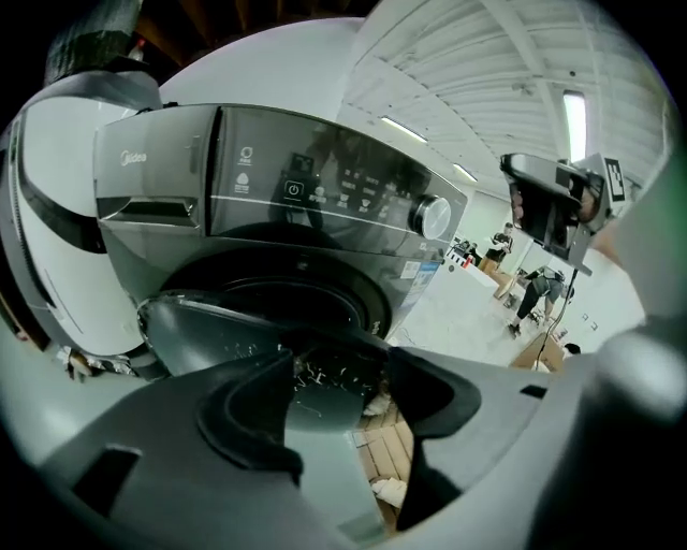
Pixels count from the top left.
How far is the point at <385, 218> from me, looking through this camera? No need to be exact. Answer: About 205 millimetres.
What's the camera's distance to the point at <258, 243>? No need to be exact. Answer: About 171 millimetres.
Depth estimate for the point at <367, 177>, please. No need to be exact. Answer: About 169 millimetres.
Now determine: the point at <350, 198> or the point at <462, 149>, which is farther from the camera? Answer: The point at <462, 149>.
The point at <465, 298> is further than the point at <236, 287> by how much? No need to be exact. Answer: About 1835 millimetres.
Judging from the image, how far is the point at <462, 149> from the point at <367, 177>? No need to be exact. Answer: About 5276 millimetres.
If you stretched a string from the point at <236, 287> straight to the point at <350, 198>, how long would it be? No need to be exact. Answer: About 188 millimetres.
